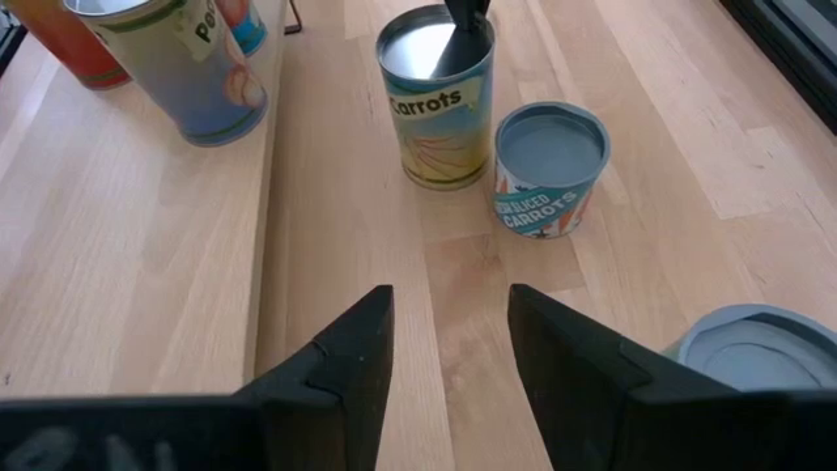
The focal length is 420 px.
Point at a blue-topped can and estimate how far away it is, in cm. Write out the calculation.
Pixel: (551, 139)
Edge pixels: (551, 237), (554, 103)
Apparent span = sqrt((554 - 551)**2 + (237 - 103)**2) = 134 px
Real span ~ 8.4 cm
Depth = focal length * real span / apparent span = 420 * 8.4 / 134 = 26.3 cm
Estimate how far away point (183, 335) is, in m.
0.22
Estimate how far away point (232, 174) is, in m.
0.28
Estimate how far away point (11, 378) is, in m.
0.22
